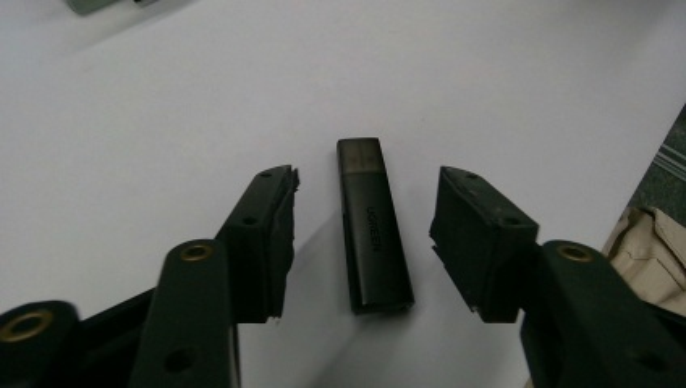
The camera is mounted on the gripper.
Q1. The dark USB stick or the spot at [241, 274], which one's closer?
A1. the spot at [241, 274]

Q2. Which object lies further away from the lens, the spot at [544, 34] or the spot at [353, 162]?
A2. the spot at [544, 34]

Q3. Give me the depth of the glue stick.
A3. not visible

